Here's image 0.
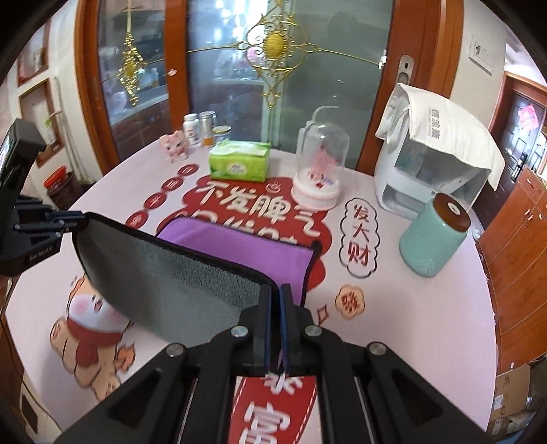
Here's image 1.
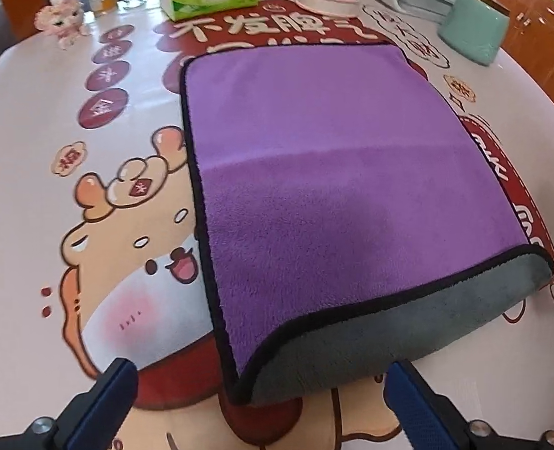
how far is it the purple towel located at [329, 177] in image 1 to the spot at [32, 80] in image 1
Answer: 16.8in.
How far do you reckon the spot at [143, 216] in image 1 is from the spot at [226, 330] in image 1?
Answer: 3.9in.
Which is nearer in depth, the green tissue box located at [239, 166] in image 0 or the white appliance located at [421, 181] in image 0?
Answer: The white appliance.
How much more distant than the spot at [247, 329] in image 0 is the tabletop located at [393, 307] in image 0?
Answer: 8.4in.
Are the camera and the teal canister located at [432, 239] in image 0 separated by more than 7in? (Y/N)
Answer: Y.
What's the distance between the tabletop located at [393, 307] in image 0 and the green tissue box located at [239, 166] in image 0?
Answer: 16.6in.
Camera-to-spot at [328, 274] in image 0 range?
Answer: 13.0in.
